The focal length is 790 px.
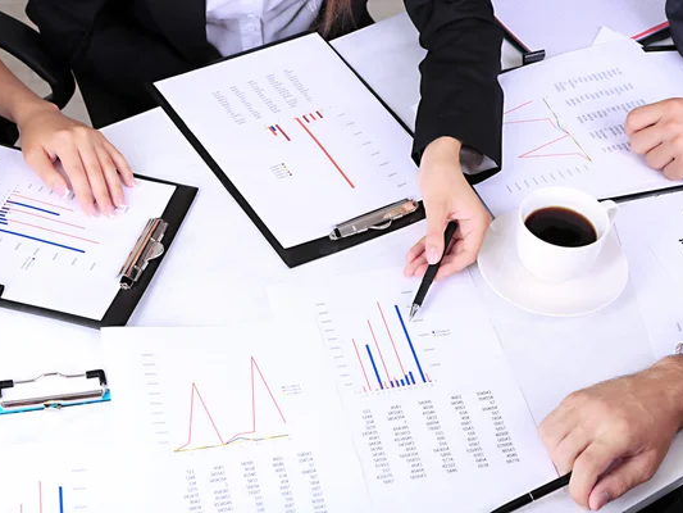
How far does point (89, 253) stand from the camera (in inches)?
39.7

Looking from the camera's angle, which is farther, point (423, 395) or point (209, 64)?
point (209, 64)

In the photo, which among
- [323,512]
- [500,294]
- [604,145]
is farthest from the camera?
[604,145]

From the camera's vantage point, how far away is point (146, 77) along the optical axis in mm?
1462

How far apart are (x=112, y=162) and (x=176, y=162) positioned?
0.31ft

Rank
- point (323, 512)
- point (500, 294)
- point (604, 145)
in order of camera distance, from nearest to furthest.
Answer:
point (323, 512)
point (500, 294)
point (604, 145)

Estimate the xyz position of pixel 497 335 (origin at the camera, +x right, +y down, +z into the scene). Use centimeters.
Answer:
(19, 10, 97)

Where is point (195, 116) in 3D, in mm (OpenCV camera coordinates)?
(-222, -213, 1195)

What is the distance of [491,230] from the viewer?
3.45ft

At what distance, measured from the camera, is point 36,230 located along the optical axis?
103 centimetres

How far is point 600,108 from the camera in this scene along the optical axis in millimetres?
1236

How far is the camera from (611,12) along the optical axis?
140cm

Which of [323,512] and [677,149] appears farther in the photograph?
[677,149]

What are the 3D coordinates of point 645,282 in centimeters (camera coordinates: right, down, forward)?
(40, 3, 103)

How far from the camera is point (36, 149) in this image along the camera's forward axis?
1.10 metres

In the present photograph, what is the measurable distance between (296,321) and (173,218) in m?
0.24

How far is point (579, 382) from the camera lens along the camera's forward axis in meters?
0.93

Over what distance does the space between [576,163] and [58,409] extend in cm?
78

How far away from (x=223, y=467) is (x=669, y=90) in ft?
3.03

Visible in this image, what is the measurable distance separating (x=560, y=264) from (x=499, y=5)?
0.64 m

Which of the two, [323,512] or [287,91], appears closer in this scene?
[323,512]

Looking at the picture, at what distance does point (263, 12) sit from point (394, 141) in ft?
1.42

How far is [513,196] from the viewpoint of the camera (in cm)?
112
